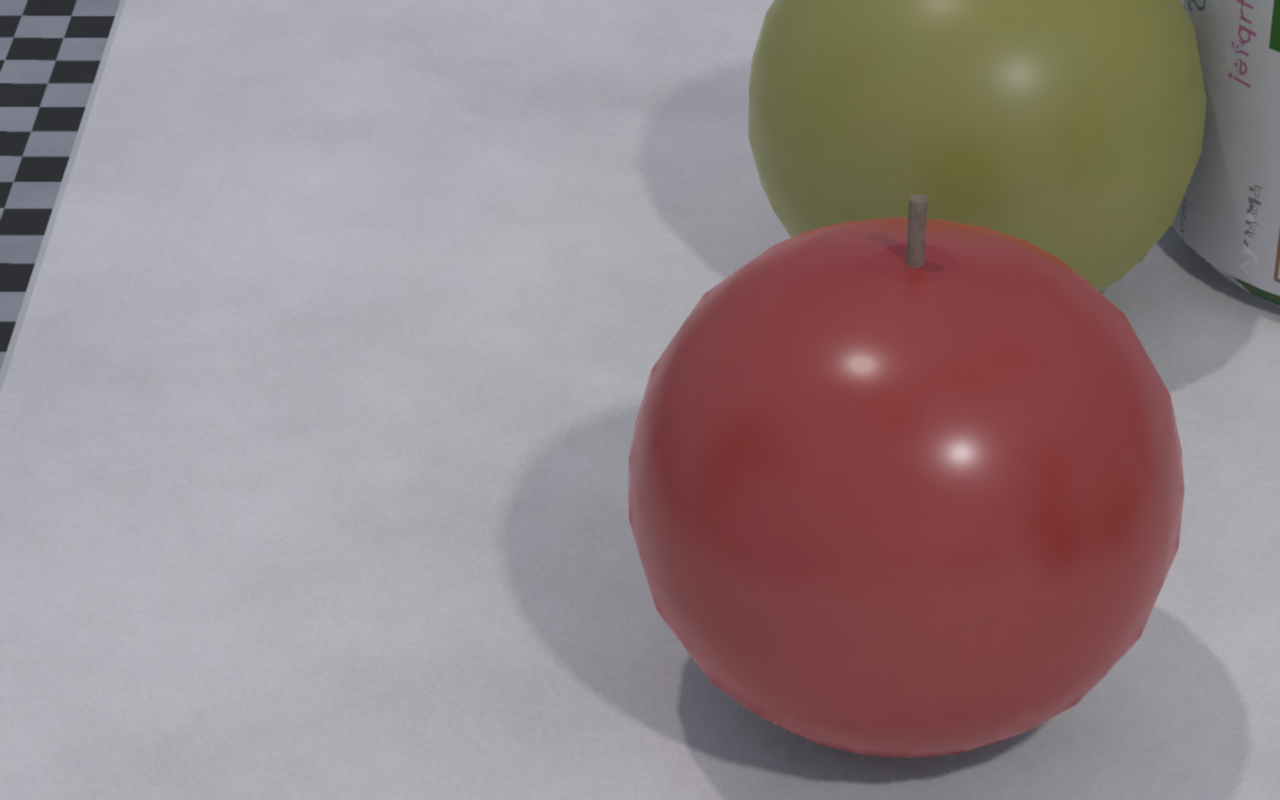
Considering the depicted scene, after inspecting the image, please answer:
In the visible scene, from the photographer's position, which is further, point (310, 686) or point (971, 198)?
point (971, 198)

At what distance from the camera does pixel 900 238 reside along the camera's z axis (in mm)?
473

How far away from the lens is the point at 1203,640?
51.5 cm

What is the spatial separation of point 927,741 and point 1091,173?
125 millimetres

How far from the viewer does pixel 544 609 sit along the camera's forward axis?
522 millimetres

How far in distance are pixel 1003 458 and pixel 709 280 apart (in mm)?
166

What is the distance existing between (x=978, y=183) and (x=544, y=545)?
0.09 meters

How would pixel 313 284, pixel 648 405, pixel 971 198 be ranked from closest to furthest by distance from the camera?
pixel 648 405
pixel 971 198
pixel 313 284

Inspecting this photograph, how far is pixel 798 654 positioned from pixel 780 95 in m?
0.14

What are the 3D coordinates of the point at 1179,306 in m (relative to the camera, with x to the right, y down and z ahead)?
(0.095, -0.017, 0.599)

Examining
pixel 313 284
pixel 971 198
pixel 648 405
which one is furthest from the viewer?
pixel 313 284

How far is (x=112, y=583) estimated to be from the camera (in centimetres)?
52.8

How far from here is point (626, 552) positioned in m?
0.54

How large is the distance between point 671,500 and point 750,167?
189 mm

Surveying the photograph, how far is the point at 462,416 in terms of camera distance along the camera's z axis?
22.39 inches

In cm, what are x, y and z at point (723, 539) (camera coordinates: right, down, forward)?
(1.1, 1.9, 45.7)

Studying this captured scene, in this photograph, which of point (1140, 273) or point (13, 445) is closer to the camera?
point (13, 445)

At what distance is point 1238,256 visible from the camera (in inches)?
23.36

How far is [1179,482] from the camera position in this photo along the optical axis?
0.47 metres

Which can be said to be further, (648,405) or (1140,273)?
(1140,273)

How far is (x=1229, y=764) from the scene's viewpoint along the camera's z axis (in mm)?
489

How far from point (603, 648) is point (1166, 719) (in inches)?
3.34

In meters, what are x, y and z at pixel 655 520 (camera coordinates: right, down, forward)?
(0.002, 0.017, 0.469)
